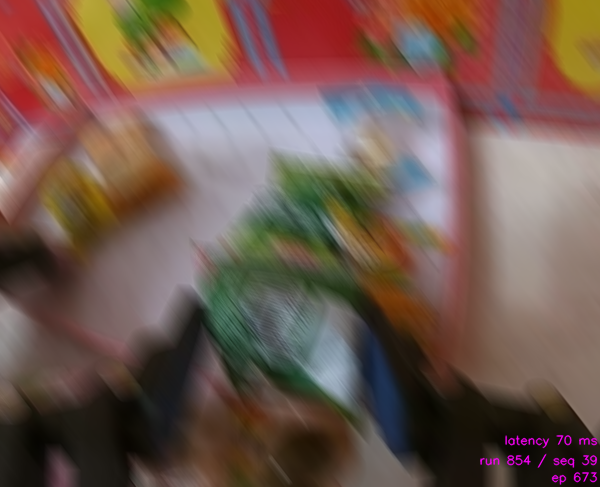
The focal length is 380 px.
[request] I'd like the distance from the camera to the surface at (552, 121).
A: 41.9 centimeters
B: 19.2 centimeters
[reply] B
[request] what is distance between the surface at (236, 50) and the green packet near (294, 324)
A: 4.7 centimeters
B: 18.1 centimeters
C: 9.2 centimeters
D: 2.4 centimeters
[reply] B
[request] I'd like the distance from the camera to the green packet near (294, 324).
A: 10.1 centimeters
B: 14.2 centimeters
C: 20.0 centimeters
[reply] A
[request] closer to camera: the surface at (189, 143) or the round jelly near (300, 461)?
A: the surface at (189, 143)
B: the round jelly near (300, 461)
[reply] B
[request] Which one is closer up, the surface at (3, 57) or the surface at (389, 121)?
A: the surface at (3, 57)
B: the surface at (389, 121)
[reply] B
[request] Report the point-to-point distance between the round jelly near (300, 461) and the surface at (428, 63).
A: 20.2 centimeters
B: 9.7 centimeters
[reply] A
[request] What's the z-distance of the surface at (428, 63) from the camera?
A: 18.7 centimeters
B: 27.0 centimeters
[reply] A
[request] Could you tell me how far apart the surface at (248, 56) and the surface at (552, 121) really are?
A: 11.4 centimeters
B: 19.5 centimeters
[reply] B
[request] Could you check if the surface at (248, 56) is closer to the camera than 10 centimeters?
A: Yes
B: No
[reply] B
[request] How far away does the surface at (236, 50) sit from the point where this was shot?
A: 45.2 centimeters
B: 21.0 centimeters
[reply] B
